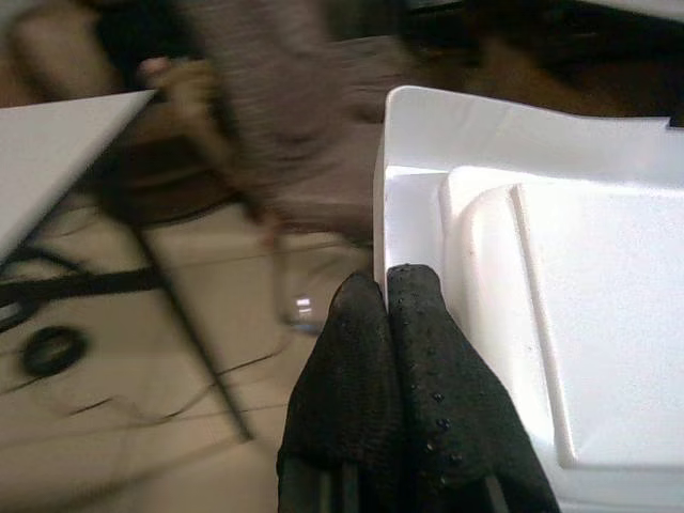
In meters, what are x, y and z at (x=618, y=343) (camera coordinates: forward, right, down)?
(0.098, 0.061, 0.019)

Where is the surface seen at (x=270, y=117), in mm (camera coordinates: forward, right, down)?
(831, -143, -269)

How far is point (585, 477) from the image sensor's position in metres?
0.086

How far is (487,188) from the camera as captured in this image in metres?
0.134

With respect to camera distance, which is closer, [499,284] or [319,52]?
[499,284]

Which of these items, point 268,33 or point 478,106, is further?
point 268,33

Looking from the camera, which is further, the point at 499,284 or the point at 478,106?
the point at 478,106

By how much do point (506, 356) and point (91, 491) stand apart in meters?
1.007

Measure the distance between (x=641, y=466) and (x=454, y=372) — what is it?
55 millimetres

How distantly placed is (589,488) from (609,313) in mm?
38

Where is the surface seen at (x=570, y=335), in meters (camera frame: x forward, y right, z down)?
(0.098, 0.050, 0.017)

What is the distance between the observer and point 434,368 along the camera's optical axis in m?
0.063

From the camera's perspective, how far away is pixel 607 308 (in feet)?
0.333

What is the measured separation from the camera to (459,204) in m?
0.124

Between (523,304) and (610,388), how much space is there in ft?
0.080

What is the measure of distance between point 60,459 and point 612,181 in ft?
3.588

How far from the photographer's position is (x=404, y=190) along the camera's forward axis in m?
0.131

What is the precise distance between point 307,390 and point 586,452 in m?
0.061

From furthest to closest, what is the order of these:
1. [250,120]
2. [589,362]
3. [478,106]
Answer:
[250,120] > [478,106] > [589,362]

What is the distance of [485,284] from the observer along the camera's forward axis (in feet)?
0.333

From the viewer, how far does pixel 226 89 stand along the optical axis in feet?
2.518

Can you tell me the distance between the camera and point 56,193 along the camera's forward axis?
0.353 m

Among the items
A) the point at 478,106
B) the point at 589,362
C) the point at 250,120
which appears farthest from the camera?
the point at 250,120
